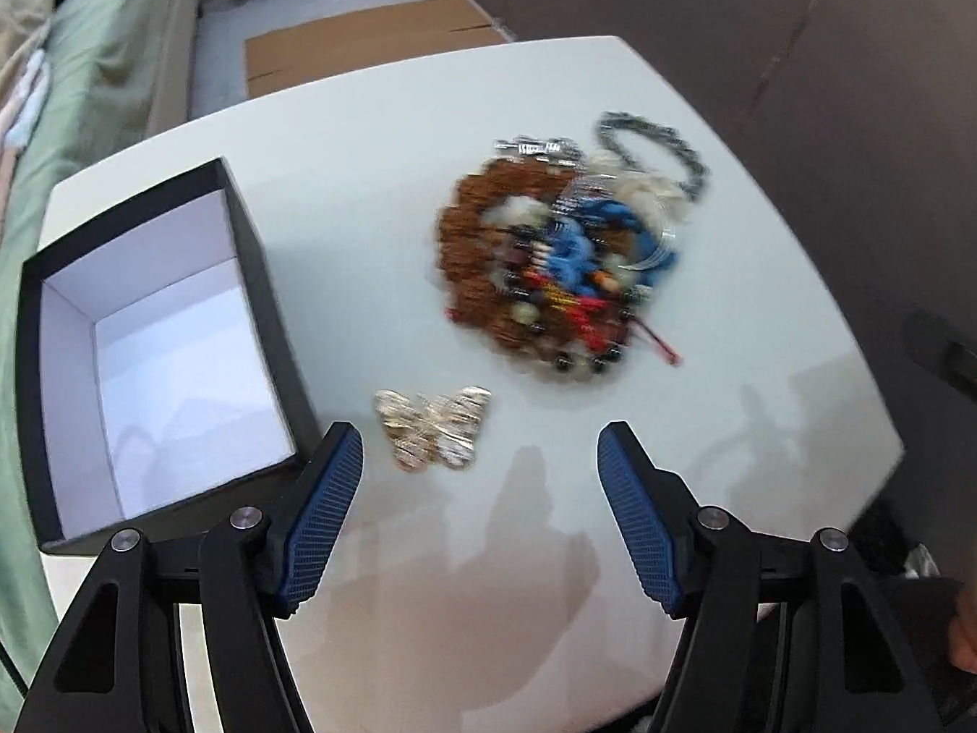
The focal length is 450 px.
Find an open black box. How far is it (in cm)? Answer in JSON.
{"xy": [140, 349], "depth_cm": 15.5}
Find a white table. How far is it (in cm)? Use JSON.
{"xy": [402, 136], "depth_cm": 22.4}
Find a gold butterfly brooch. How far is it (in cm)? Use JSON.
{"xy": [433, 425], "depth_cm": 16.1}
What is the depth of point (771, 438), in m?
0.166
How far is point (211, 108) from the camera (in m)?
0.832
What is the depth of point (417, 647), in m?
0.123
